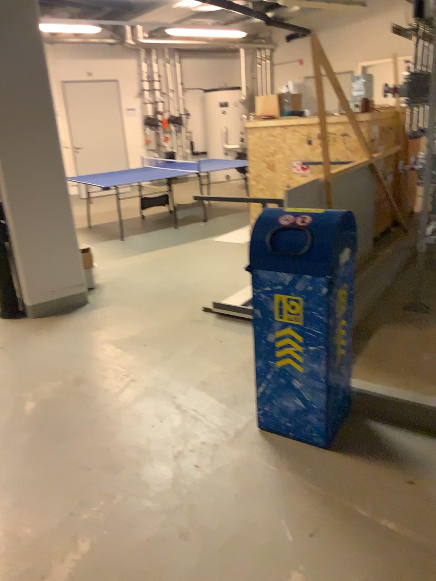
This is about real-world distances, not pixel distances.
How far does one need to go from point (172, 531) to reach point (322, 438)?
807 mm

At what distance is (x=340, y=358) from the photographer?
2162 mm

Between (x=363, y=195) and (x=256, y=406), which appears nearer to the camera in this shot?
(x=256, y=406)

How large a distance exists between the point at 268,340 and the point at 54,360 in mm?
1746

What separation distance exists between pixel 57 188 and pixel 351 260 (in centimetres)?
266

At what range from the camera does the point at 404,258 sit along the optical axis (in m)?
4.62

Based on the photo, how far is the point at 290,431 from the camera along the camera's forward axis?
2316mm

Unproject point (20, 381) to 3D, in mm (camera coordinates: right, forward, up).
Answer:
(-1230, 3029, -608)

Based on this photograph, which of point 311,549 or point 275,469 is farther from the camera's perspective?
point 275,469

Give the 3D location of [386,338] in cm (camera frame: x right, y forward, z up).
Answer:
(115, 328, -37)

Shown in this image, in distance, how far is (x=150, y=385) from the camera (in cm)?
289

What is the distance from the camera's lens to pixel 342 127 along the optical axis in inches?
195

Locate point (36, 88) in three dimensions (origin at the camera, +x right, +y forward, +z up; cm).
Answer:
(-134, 358, 145)

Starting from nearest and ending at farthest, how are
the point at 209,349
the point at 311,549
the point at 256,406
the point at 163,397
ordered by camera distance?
1. the point at 311,549
2. the point at 256,406
3. the point at 163,397
4. the point at 209,349

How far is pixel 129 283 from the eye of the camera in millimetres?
4738

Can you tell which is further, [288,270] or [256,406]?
[256,406]

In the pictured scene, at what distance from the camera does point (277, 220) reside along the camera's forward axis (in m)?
2.08

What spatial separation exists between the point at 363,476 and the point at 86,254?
10.0ft

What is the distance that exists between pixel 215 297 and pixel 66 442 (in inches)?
79.7

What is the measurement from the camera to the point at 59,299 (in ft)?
13.5

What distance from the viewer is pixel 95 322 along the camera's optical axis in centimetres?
388

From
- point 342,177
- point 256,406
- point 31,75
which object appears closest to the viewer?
point 256,406

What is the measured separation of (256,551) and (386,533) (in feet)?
1.59
